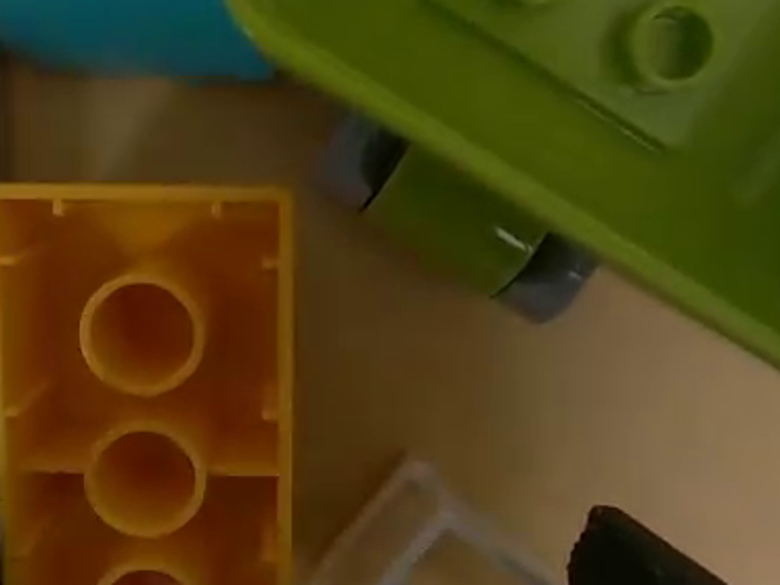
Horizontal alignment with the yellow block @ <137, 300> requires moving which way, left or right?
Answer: Left
